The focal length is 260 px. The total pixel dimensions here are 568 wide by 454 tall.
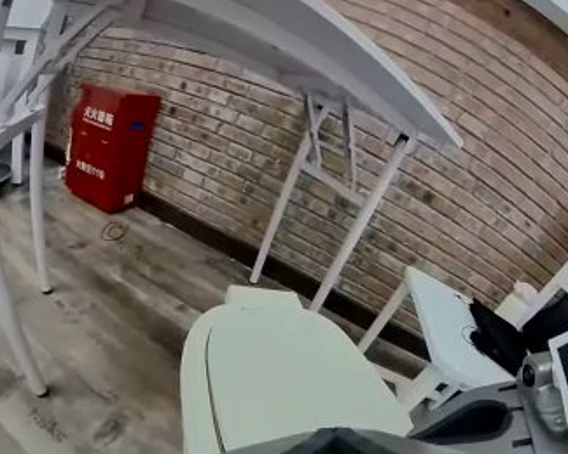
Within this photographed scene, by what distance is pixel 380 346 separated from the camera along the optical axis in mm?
974

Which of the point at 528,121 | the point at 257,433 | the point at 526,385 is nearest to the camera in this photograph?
the point at 526,385

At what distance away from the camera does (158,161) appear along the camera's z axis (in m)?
1.244

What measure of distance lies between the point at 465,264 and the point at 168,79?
1470 mm

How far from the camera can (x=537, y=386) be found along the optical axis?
104mm

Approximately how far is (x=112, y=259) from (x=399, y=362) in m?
1.193

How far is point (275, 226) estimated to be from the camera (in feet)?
3.241

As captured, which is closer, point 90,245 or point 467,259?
point 467,259

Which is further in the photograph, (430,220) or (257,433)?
(430,220)

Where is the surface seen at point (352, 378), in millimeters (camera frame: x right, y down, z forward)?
(78, 177, 266)

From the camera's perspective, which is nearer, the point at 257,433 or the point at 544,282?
the point at 257,433

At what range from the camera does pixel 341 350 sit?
1.001 feet

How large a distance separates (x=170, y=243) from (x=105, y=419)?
0.790 m

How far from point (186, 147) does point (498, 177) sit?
4.103ft

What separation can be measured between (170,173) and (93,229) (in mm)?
415

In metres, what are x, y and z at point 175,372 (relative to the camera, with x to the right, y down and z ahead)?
(-0.289, 0.354, 0.587)

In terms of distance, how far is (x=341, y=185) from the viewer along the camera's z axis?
0.727 metres

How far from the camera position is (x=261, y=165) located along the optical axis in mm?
1074

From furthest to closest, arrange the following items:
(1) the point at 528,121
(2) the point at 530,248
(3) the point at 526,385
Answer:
1. (2) the point at 530,248
2. (1) the point at 528,121
3. (3) the point at 526,385

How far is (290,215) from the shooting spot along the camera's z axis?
1078 millimetres

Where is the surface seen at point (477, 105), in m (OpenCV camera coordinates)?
(0.636, -0.457, 0.757)

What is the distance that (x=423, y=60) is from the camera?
2.608 ft

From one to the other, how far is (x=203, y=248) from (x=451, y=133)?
3.403ft
